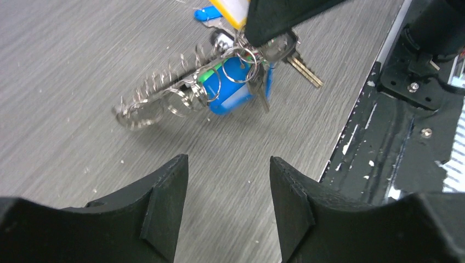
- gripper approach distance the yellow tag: 6.3cm.
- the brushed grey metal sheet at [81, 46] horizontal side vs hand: Left.
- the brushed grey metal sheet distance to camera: 28.5cm.
